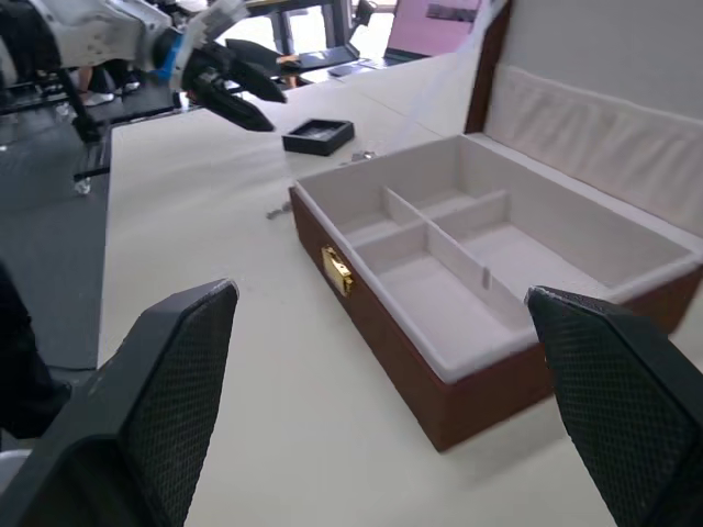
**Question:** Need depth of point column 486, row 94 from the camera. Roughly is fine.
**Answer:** Roughly 0.37 metres

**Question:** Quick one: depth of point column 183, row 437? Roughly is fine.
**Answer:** Roughly 0.07 metres

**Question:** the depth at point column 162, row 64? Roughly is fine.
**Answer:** Roughly 0.44 metres

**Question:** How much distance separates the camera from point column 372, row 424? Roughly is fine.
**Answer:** Roughly 0.23 metres

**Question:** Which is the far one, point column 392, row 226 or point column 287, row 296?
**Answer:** Point column 392, row 226

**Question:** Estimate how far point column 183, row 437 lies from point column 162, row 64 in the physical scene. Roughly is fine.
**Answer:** Roughly 0.47 metres

